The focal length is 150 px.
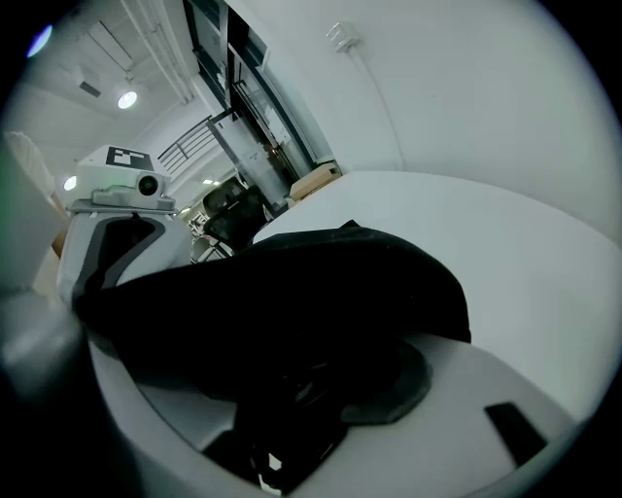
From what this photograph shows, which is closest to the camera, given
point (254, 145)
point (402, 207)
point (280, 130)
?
point (402, 207)

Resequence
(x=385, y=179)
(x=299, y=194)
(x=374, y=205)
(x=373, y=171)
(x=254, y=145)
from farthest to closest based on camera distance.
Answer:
1. (x=254, y=145)
2. (x=299, y=194)
3. (x=373, y=171)
4. (x=385, y=179)
5. (x=374, y=205)

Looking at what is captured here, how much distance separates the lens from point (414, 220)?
25.3cm

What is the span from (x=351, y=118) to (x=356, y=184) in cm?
29.0

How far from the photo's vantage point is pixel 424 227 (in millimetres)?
229

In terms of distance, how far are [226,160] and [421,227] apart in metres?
4.671

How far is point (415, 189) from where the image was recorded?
0.322m

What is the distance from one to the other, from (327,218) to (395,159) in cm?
36.5

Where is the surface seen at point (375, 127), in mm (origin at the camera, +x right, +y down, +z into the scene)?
(250, -436, 431)

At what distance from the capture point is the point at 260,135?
96.27 inches

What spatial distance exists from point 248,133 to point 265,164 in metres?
0.761

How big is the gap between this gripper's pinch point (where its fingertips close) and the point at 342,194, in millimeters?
507

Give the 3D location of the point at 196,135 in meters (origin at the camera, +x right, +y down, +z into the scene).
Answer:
(-3.166, -3.114, 2.982)

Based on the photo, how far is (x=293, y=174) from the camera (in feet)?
7.664

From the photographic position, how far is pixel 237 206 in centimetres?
100.2

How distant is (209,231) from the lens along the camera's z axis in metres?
0.920

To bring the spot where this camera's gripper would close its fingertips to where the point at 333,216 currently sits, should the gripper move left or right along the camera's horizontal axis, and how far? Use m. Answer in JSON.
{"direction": "right", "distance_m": 0.084}

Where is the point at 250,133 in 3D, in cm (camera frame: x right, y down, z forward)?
(-118.3, -227.6, 246.3)

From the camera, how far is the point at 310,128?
122.3 cm

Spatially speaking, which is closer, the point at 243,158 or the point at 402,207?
the point at 402,207

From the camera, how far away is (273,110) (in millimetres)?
1359

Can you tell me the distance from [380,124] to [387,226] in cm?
42.1

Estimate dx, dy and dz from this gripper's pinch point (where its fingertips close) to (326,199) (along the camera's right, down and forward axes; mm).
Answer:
(78, -233, 459)

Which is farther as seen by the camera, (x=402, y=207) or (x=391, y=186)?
(x=391, y=186)

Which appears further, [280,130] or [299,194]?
[280,130]

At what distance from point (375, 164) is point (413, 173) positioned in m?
0.222
